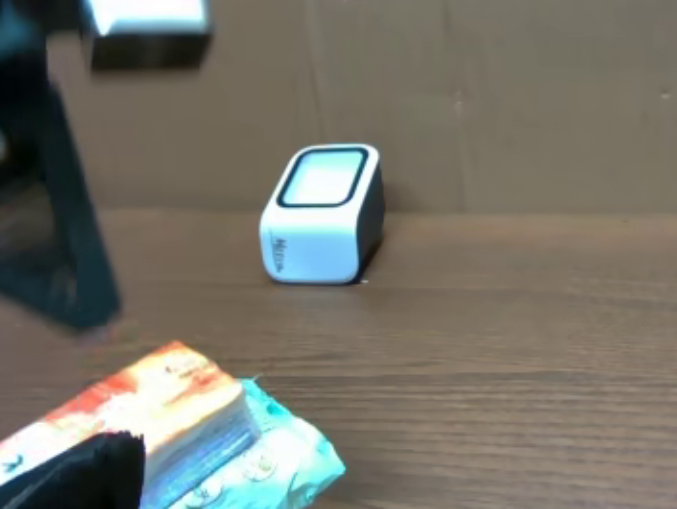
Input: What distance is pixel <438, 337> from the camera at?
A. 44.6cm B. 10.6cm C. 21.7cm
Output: A
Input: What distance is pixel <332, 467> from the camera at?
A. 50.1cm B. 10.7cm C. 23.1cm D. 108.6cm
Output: C
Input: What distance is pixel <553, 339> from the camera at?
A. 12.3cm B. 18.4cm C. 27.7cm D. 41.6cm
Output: D
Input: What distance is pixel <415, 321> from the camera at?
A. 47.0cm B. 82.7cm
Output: A
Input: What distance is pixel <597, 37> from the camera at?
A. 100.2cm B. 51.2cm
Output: B
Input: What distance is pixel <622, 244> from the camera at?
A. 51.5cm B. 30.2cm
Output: A
